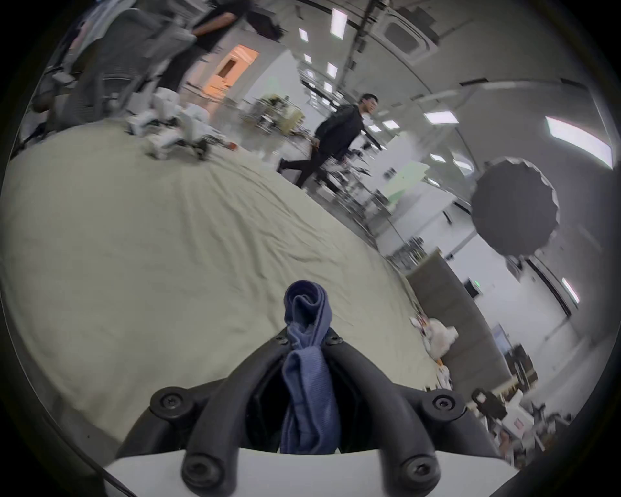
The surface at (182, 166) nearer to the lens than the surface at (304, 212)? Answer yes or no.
Yes
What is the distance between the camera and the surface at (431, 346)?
747 millimetres, roughly.
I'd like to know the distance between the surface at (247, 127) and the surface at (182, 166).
4790 millimetres
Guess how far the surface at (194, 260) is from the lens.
Somewhere near 299 millimetres.
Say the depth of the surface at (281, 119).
Somewhere near 5602 millimetres.
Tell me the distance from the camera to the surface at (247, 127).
Somewhere near 3985 millimetres.
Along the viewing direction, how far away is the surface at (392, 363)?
Close to 481 millimetres.
